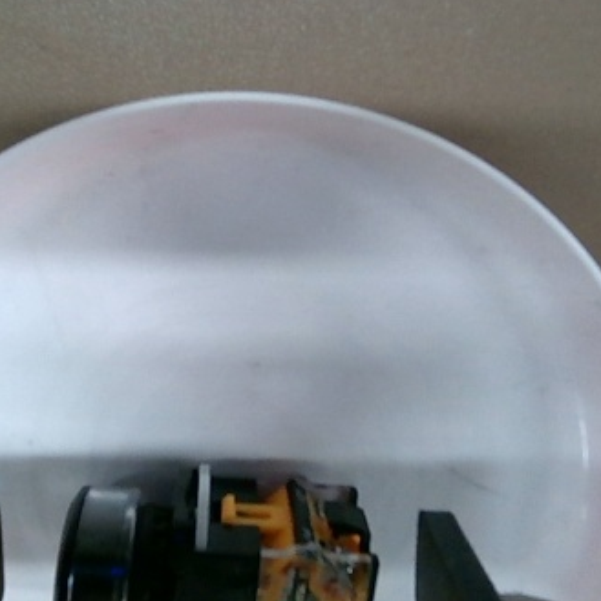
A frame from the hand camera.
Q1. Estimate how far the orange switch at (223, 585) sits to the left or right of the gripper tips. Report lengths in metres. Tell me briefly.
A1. I'd say 0.003 m right.

